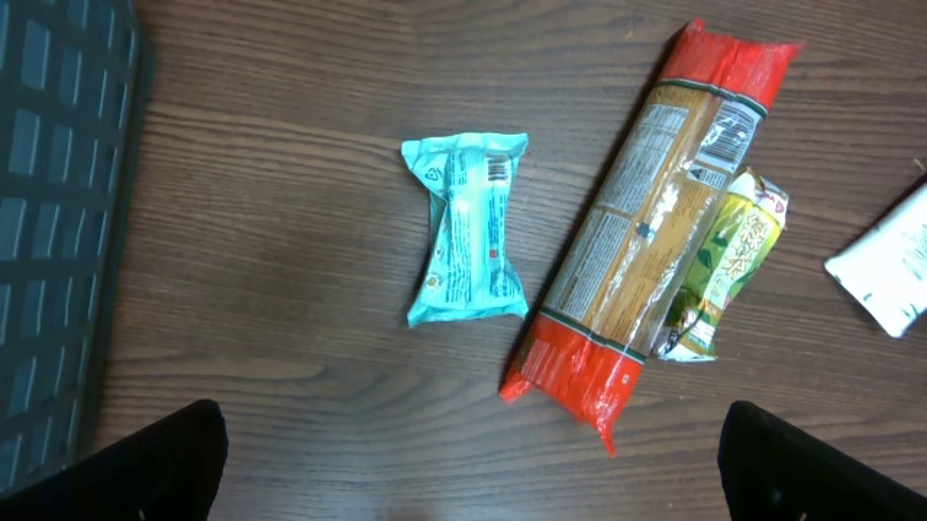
How big is the sideways gap from the hand to the red-ended packet at pixel (652,214), and which way? Report lengths in m. Use signs: + is right. +0.122
Can you tell me the distance from the gripper's fingers to the teal packet at pixel (465,164)? Report lengths in m. 0.228
Depth estimate for the white tube, please. Report lengths in m. 0.351
Ignoring left-right and up-down, how far ahead of the fingers along the gripper's axis is the red-ended packet at pixel (652,214)? Report lengths in m. 0.216
